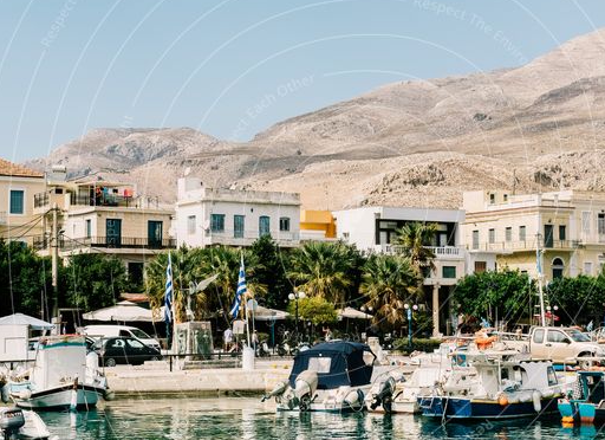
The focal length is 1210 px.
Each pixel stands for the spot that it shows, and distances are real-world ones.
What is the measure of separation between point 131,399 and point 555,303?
2603cm

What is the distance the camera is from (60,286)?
52126 mm

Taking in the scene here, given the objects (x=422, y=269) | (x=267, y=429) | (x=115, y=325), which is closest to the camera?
(x=267, y=429)

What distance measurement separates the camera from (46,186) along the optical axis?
5940cm

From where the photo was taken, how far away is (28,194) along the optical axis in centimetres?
6148

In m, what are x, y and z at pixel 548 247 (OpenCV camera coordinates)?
(12.53, 1.41, 61.27)

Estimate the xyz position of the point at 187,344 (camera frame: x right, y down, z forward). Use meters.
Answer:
(-3.99, 4.32, 42.10)

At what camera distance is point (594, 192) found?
64.0 m

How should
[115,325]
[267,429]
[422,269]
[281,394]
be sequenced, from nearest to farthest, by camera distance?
[267,429], [281,394], [115,325], [422,269]

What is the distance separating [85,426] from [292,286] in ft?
78.3

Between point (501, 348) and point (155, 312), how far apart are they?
18210 mm

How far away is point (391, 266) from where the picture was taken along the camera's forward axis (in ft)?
173

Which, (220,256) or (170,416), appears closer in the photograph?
(170,416)

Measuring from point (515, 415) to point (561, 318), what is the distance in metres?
26.3

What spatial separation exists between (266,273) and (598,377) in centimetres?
2334

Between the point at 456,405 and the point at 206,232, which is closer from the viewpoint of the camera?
the point at 456,405

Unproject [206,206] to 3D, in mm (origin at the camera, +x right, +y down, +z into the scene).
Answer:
(-4643, -652, 58839)

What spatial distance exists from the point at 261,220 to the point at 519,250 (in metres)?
13.6

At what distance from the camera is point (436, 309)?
60.5 metres

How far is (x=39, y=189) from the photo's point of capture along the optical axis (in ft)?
202

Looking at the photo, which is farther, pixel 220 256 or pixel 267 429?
pixel 220 256

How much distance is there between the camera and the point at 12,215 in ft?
199

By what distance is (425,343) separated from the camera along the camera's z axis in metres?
48.8
